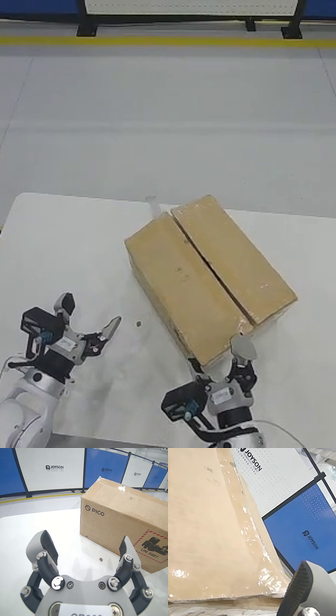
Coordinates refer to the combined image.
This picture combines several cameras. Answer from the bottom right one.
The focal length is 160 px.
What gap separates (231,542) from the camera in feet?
0.582

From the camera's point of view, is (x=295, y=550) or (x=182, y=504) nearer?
(x=182, y=504)

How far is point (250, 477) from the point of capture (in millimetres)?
2444

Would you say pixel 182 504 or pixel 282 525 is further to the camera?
pixel 282 525

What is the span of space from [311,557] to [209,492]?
3105 millimetres

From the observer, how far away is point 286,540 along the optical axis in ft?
9.587

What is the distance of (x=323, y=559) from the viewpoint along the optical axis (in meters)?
3.057

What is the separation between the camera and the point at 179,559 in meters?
0.127

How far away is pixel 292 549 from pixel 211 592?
2.993m

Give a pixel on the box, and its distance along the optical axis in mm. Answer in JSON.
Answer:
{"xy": [199, 512], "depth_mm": 173}

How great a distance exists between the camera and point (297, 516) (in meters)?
2.702

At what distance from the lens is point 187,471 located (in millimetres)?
199

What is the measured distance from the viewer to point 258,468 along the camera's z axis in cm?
238.4

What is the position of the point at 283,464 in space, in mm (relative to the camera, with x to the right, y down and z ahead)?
(407, -863, 2354)

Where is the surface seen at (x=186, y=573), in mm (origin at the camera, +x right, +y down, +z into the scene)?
(-54, 35, 124)

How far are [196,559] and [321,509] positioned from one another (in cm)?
272.2

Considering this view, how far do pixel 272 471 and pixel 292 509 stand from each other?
637mm

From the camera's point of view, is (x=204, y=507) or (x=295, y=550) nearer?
(x=204, y=507)
